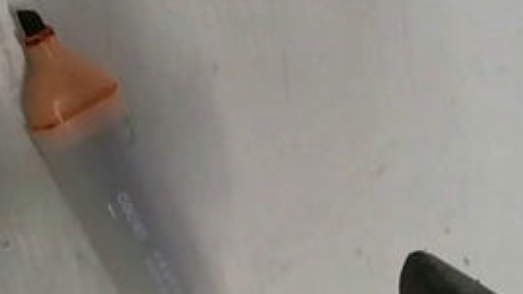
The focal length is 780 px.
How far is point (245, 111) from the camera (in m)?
0.213
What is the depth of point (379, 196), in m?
0.241
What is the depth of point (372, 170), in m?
0.237
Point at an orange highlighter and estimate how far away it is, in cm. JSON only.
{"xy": [72, 101], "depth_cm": 17.8}
